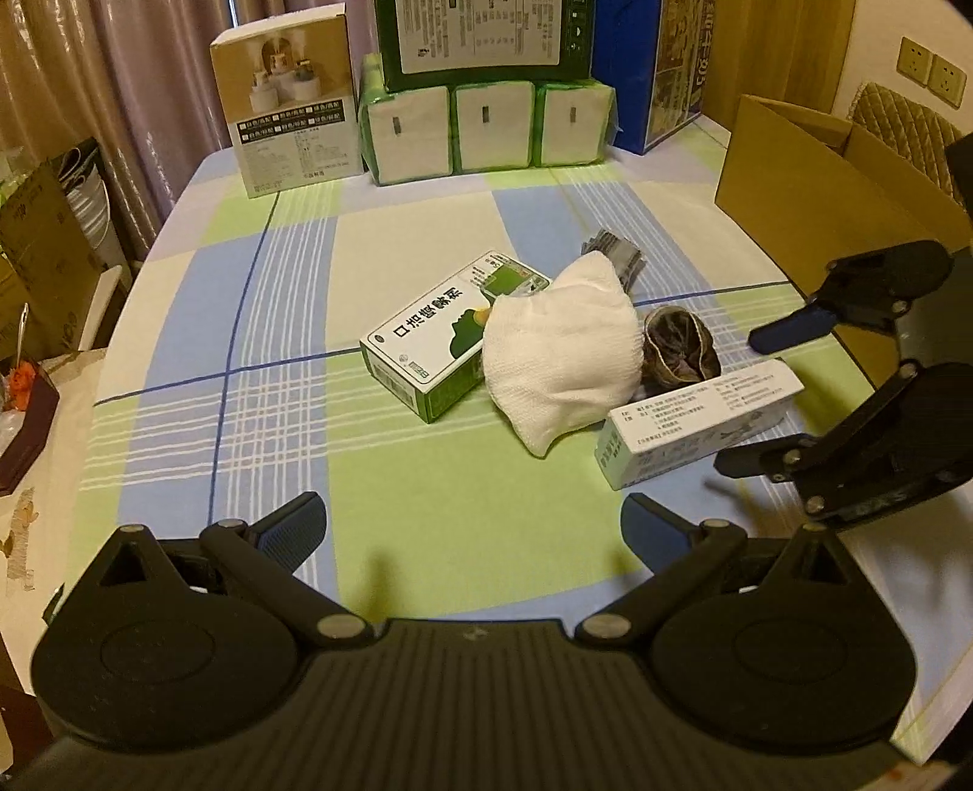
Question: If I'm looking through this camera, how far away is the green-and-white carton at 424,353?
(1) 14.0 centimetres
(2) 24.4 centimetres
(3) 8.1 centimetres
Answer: 2

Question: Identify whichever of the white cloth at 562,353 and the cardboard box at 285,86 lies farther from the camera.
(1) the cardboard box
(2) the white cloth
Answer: 1

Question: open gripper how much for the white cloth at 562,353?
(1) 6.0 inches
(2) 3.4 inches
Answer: 2

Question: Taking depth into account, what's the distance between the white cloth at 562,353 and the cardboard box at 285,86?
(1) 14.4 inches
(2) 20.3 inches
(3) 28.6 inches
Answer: 1

